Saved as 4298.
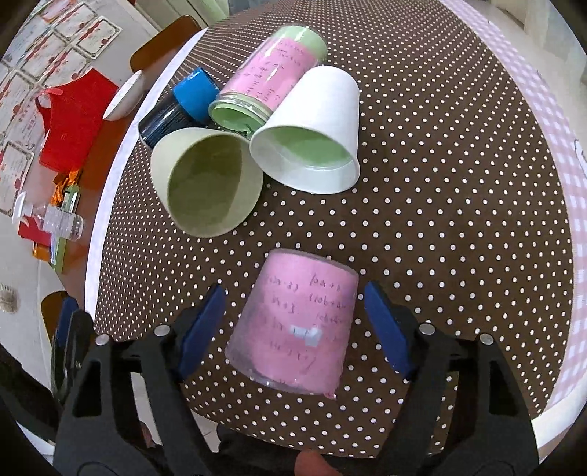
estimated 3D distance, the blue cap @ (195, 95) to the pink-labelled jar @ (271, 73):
10 cm
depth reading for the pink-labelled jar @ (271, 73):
15 cm
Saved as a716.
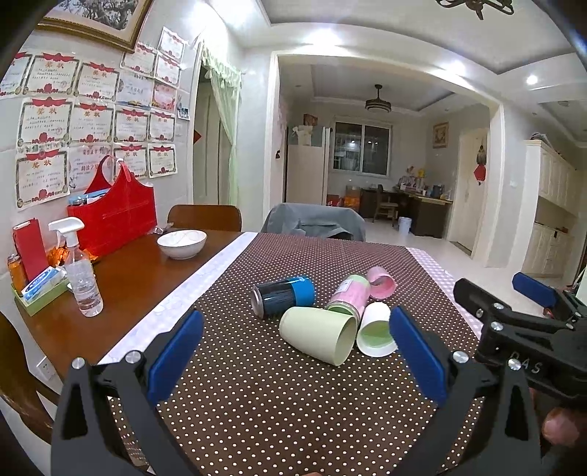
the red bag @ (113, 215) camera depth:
64 cm
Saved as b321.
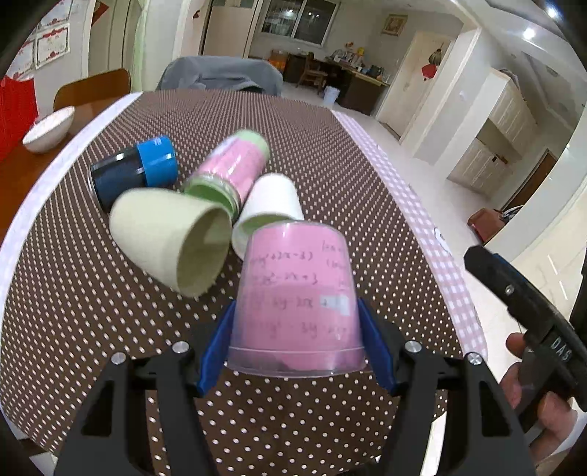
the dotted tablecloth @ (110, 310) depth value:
15 cm
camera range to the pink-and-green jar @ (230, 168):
20 cm
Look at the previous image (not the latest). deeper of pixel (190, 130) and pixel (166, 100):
Pixel (190, 130)
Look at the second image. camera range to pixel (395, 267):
67 cm
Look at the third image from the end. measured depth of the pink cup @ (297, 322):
10 cm
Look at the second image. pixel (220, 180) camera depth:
238 cm
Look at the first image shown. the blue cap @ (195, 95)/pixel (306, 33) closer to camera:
Pixel (306, 33)
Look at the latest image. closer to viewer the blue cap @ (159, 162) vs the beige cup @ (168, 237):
The beige cup
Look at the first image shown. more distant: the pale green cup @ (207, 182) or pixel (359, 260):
The pale green cup @ (207, 182)
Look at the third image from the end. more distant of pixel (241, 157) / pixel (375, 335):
Pixel (241, 157)
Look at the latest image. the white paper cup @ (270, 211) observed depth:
17 cm
